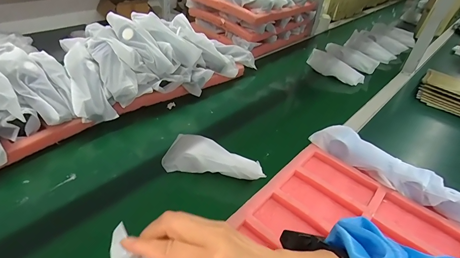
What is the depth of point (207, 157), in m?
0.547
